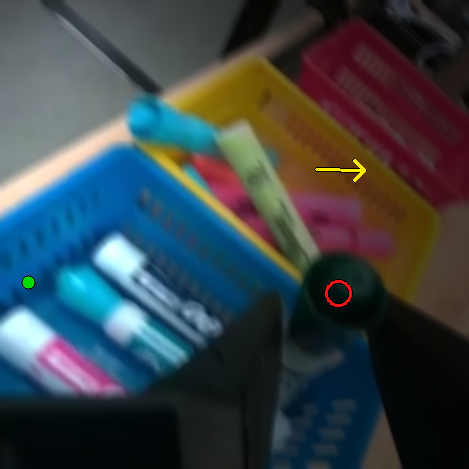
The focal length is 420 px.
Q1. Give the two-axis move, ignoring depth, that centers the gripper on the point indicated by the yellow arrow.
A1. Right by 3.6 cm; up by 0.6 cm

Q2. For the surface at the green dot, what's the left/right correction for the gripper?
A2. Left by 11.4 cm

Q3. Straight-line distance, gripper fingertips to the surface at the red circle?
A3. 2.7 cm

